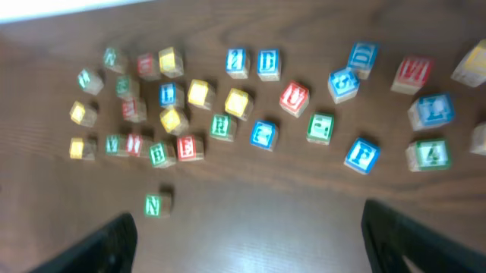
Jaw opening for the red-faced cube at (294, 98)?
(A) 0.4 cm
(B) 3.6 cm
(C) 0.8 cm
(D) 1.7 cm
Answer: B
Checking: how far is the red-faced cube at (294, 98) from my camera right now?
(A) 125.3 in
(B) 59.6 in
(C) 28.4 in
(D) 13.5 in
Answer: D
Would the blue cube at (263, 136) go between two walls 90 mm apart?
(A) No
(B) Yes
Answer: B
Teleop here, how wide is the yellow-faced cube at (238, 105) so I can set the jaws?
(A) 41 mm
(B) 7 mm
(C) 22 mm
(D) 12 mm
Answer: A
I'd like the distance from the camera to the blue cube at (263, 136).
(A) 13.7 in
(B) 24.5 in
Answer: A
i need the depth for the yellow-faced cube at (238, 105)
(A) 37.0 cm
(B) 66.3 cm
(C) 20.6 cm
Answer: A
